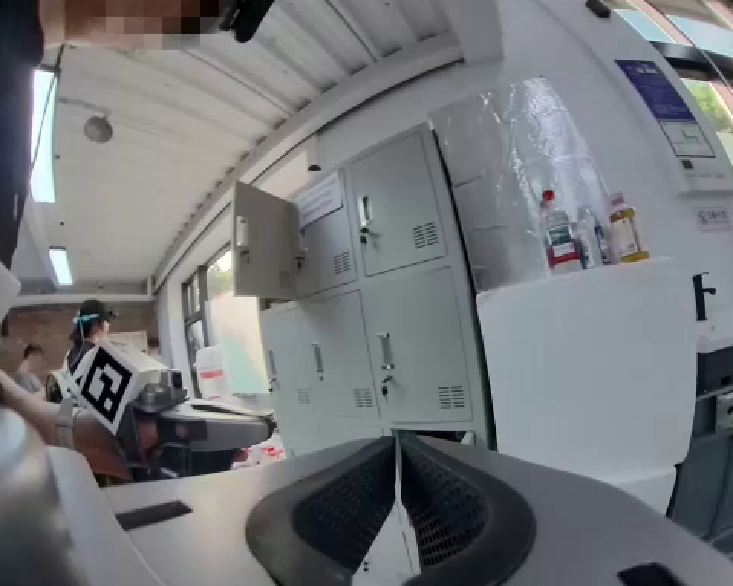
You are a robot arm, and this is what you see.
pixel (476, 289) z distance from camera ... 60.0 centimetres
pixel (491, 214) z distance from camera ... 60.5 centimetres
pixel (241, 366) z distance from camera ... 257.1 centimetres
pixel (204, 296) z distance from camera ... 322.9 centimetres
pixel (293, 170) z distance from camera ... 181.0 centimetres
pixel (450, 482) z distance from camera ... 5.9 centimetres
